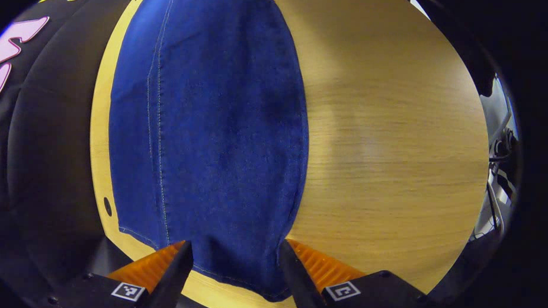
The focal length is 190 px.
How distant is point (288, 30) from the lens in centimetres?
12.7

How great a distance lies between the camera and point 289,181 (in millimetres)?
135

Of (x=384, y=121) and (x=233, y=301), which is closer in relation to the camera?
(x=384, y=121)

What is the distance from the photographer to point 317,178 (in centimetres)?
13.0

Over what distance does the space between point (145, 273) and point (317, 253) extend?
11.1 cm

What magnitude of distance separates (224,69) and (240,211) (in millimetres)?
141

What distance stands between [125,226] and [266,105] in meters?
0.33

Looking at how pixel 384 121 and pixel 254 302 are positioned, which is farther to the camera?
pixel 254 302

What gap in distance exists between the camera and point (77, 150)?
0.906 feet

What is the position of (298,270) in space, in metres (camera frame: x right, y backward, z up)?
(0.019, -0.093, -0.077)

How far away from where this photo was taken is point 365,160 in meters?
0.12

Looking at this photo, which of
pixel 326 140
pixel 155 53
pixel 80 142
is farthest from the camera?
pixel 80 142

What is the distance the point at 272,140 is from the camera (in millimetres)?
138

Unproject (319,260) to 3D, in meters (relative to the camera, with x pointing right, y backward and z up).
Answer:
(0.033, -0.101, -0.076)

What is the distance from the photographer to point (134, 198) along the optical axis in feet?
0.71

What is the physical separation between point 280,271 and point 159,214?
6.29 inches

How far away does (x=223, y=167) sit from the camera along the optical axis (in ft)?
0.50

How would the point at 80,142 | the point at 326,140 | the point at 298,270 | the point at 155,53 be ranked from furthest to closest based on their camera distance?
the point at 80,142 > the point at 155,53 > the point at 326,140 > the point at 298,270

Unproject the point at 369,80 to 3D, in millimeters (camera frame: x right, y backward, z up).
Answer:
(69, -112, 58)

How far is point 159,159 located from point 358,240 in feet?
0.71

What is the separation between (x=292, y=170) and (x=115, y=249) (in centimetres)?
51.3

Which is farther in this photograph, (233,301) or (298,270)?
(233,301)

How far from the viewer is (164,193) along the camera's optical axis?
0.600 feet
